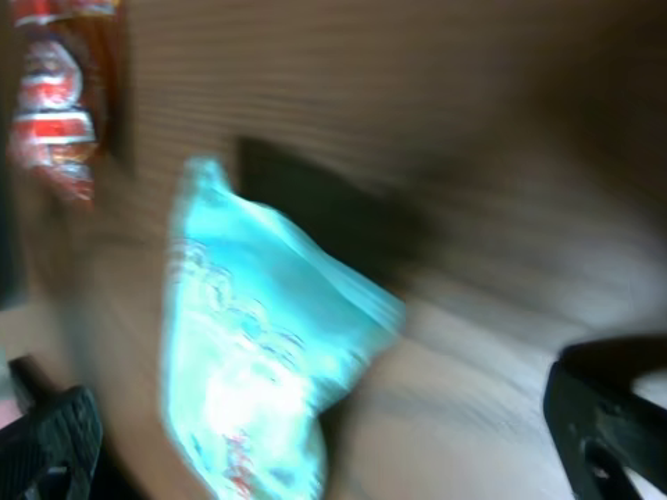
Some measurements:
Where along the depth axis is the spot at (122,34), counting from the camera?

186 millimetres

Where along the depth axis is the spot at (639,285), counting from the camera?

86 millimetres

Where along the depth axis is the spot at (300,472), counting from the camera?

136 millimetres

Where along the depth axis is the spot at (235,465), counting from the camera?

143 millimetres

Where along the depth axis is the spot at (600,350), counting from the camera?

93 millimetres

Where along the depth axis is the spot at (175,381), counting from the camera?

160 millimetres

